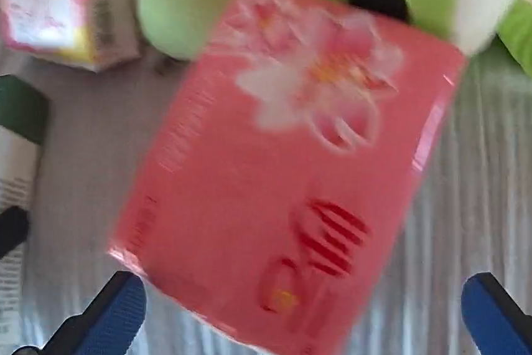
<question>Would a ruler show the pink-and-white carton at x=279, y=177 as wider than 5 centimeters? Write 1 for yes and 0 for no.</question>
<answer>1</answer>
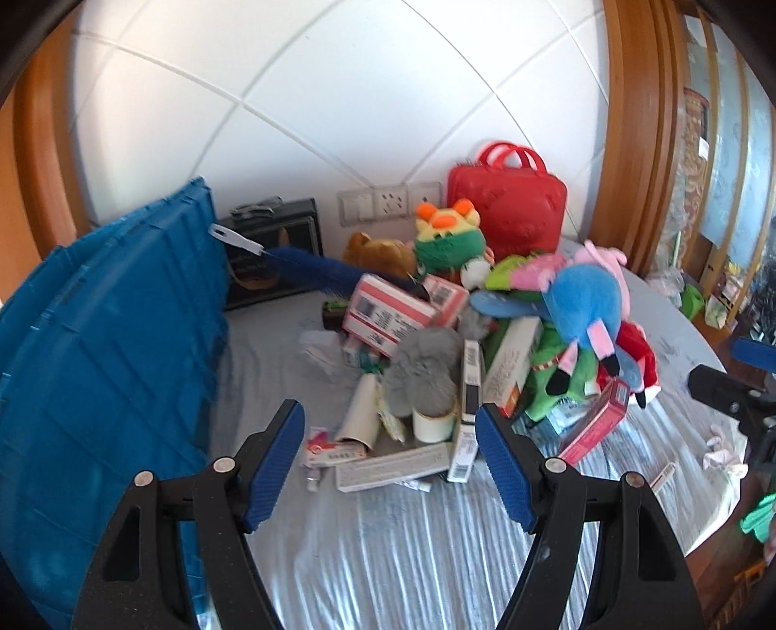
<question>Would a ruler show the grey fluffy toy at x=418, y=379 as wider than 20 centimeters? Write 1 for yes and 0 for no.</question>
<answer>0</answer>
